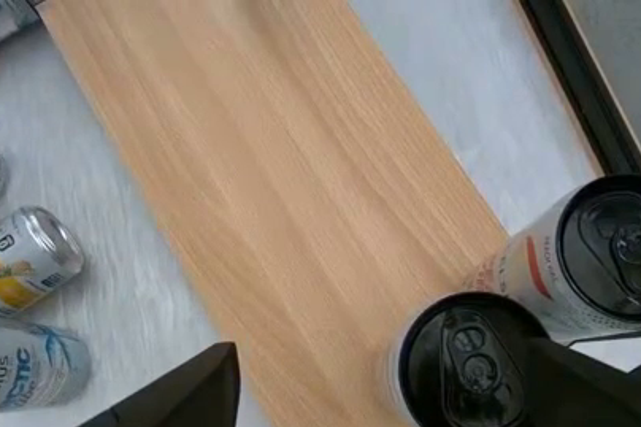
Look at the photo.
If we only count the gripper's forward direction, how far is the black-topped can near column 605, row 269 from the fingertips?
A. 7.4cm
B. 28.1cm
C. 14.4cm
A
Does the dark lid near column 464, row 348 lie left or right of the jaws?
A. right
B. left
A
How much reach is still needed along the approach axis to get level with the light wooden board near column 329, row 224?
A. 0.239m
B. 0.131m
A
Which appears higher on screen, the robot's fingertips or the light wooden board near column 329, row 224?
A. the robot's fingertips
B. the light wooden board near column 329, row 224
B
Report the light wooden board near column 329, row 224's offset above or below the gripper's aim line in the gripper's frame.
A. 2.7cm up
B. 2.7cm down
B
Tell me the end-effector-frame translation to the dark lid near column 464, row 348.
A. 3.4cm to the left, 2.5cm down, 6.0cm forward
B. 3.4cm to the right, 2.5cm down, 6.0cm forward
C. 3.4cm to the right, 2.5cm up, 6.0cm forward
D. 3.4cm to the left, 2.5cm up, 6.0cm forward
B
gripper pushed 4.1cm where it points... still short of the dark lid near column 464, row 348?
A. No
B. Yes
B
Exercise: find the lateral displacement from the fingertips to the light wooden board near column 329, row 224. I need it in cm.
1.1cm to the left
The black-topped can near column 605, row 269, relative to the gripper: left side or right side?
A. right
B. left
A
